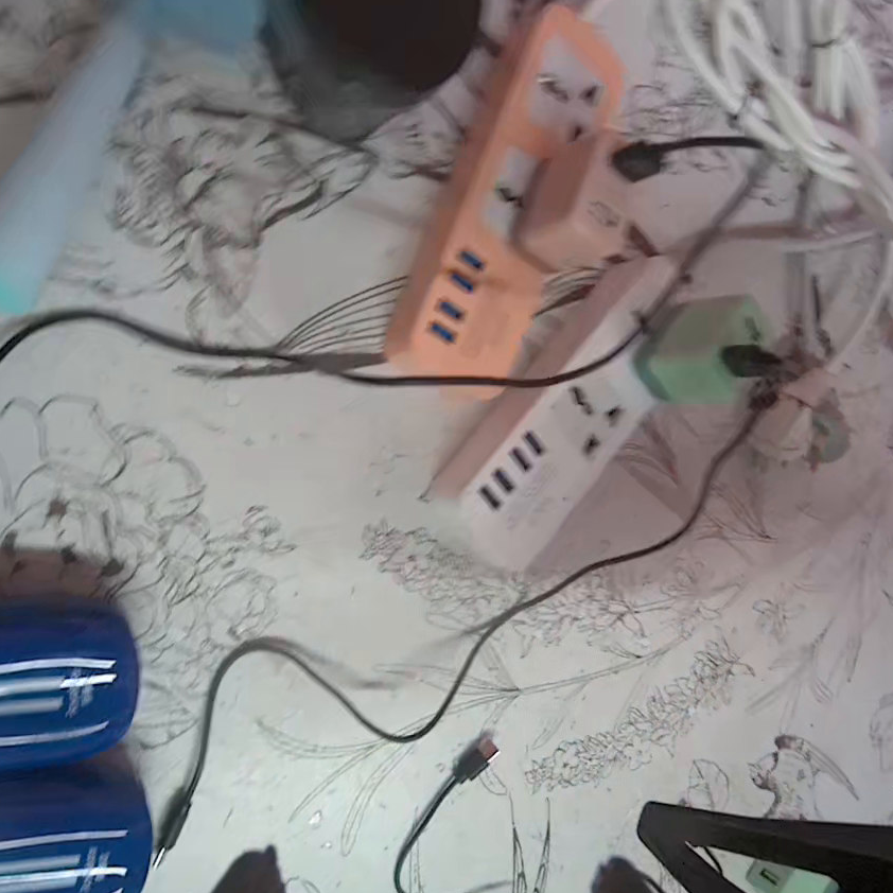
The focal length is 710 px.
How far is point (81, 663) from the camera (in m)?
0.247
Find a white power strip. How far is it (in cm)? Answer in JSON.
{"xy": [547, 437], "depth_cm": 32.4}
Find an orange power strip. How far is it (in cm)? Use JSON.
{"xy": [476, 282], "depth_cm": 30.1}
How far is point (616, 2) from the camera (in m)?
0.354
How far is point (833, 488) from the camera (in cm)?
46.5
